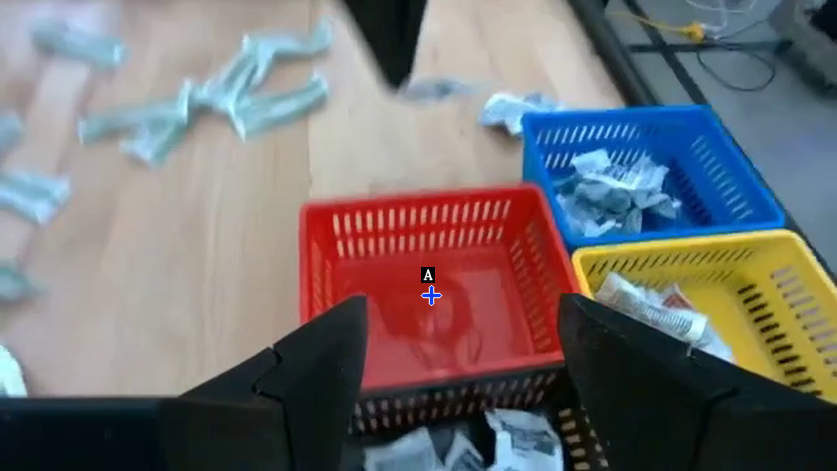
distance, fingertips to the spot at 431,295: 17.9 cm.
